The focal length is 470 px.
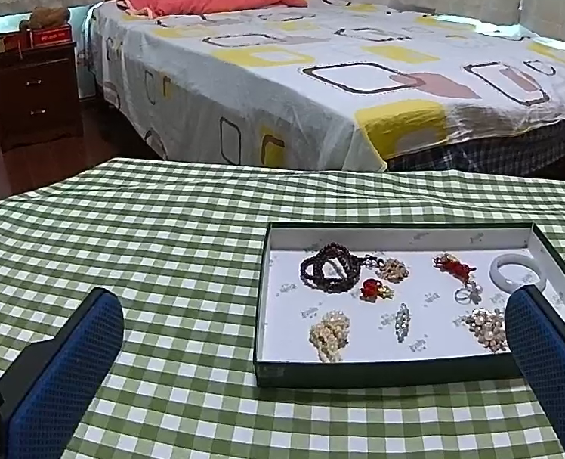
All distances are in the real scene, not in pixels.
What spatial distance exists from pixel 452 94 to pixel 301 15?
1.214 m

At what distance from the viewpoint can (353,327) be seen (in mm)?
432

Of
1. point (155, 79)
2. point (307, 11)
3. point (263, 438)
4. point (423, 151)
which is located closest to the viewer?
point (263, 438)

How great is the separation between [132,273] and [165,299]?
0.202ft

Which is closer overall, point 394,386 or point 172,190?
point 394,386

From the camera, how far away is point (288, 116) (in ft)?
2.841

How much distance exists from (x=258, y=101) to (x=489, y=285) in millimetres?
632

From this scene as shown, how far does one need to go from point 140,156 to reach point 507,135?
4.912 ft

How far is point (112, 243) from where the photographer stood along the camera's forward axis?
0.545m

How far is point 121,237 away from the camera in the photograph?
55.4 centimetres

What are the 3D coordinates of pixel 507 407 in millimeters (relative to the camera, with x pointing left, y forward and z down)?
(-184, 340, 157)

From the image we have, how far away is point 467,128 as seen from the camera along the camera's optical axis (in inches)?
34.75

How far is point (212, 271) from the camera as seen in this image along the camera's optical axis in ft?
1.661

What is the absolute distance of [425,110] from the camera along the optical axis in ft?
2.642

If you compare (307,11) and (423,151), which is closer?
(423,151)

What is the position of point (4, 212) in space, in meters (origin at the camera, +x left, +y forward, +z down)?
(0.401, 0.587, -0.010)

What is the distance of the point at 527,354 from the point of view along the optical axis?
0.097 metres

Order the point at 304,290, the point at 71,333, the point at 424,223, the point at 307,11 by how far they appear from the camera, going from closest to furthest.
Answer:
the point at 71,333
the point at 304,290
the point at 424,223
the point at 307,11

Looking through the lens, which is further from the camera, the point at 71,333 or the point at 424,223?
the point at 424,223

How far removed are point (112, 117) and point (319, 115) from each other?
187.1cm

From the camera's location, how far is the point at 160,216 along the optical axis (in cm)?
59.7

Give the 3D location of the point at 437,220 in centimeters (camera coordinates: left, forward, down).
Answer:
(-20.0, 58.0, -0.9)

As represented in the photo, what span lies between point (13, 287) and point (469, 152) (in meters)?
0.871
